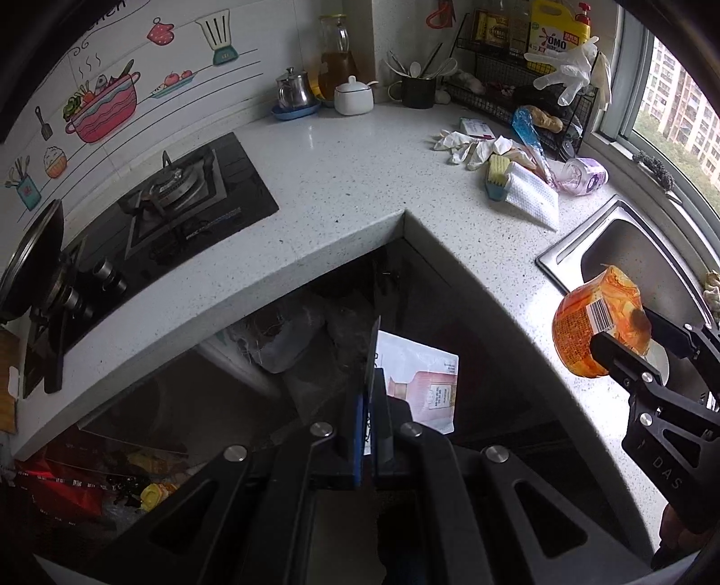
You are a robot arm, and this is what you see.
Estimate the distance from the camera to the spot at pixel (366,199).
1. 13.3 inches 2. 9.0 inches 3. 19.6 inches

1.

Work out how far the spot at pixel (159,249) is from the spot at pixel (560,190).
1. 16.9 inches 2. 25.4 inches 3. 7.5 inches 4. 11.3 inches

2.

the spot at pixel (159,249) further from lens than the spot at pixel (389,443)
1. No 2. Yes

2.

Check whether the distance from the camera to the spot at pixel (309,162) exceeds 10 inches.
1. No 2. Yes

2.

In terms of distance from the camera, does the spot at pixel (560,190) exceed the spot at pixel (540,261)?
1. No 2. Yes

2.

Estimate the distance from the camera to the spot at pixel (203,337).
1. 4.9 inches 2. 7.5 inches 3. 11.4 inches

3.

